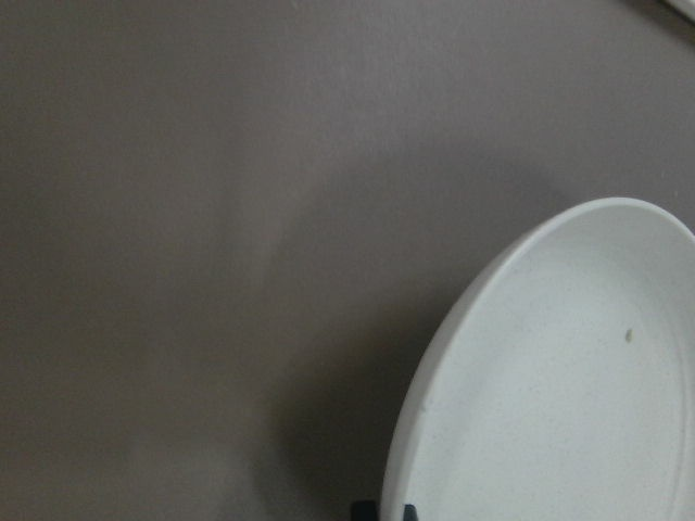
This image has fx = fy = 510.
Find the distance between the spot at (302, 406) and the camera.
19.6 cm
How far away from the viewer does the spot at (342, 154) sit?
20.8 cm
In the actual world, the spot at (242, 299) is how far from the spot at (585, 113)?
20.5 cm
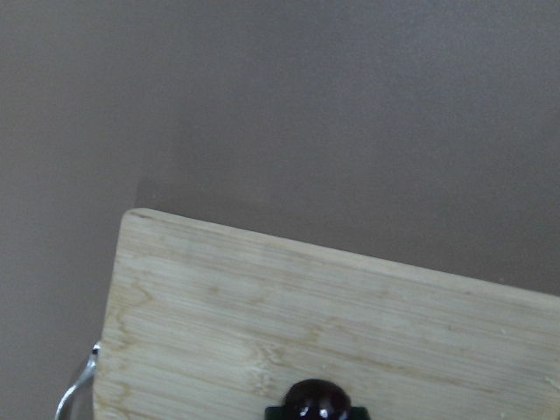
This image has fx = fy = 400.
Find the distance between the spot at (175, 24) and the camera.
18.4 cm
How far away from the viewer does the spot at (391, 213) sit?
17.4 cm
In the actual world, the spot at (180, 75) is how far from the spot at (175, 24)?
2.3 cm
